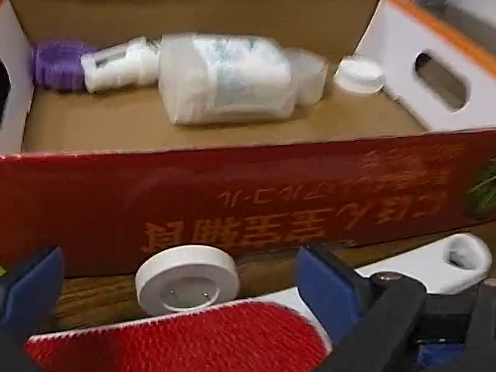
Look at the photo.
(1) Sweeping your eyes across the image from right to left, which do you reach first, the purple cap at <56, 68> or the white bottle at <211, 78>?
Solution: the white bottle
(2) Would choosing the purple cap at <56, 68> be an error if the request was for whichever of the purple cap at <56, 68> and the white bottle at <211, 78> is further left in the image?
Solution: no
